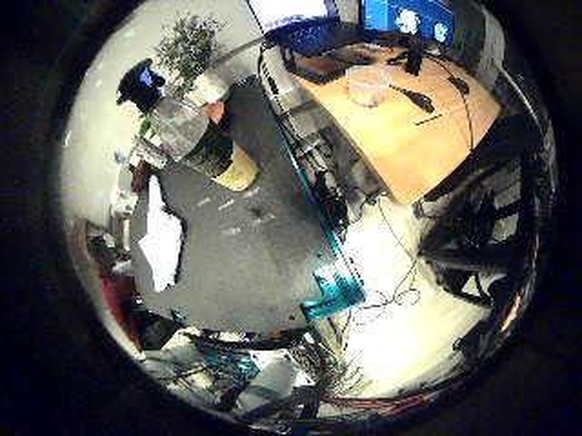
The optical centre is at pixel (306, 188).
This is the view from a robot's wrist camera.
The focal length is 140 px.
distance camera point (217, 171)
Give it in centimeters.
19.6 centimeters

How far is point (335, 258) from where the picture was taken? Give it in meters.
0.203 meters

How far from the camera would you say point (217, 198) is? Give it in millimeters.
288 millimeters

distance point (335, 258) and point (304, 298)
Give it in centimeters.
8.9 centimeters

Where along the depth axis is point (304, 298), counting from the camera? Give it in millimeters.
186 millimeters

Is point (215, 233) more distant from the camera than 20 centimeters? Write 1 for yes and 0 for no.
1

